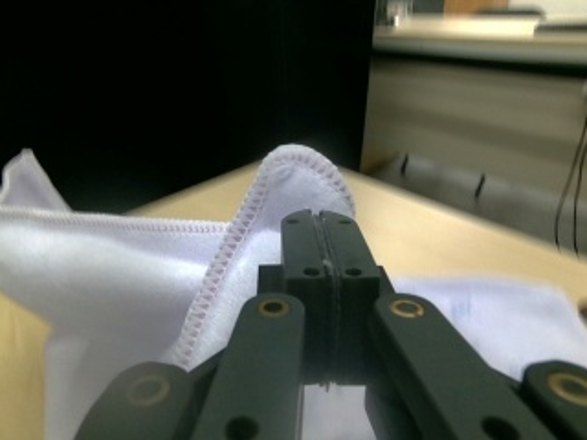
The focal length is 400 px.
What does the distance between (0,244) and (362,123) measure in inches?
53.83

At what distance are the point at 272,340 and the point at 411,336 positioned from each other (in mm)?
22

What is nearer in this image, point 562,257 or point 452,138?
point 562,257

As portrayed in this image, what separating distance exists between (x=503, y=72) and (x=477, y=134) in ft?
1.65

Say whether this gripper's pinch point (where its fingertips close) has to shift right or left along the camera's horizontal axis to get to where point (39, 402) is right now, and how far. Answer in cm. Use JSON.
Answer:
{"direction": "left", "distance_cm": 23.0}

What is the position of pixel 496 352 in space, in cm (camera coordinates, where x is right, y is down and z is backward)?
(18.0, 11.8, -36.0)

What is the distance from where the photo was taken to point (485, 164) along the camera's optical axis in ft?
4.96

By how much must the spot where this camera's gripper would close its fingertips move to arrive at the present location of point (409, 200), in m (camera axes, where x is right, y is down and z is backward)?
(0.170, -0.036, -0.494)

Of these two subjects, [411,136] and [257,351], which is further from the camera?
[411,136]

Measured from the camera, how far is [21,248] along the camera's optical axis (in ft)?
0.62

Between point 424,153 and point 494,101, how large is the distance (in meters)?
0.34

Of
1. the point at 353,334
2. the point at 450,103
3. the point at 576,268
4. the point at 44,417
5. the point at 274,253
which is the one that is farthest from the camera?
the point at 450,103

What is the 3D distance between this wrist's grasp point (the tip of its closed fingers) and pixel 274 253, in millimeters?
20

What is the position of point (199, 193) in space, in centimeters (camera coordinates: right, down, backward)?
(-16.1, -4.5, -67.5)

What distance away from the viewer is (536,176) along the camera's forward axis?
1.40m

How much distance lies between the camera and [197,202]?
0.65 metres

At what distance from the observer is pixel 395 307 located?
0.235ft

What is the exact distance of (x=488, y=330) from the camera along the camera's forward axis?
38.2 cm

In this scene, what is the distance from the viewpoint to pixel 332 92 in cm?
141.0

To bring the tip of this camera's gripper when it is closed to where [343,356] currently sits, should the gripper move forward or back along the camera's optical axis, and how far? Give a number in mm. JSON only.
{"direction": "back", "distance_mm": 31}

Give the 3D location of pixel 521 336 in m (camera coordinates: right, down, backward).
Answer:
(0.212, 0.108, -0.376)

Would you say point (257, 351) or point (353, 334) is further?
point (353, 334)

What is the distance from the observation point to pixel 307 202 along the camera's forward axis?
0.14 m

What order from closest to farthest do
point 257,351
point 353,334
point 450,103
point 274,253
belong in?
point 257,351, point 353,334, point 274,253, point 450,103

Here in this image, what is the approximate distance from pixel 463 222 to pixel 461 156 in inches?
44.36

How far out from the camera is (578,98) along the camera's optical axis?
3.989 ft
